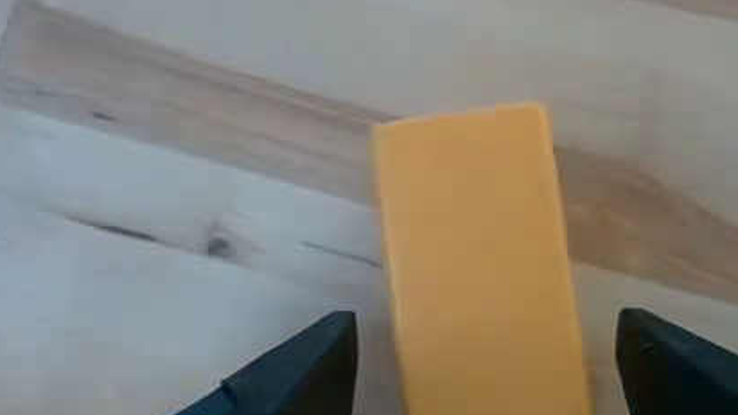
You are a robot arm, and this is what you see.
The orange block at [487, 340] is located 2 centimeters from the end effector's fingertips.
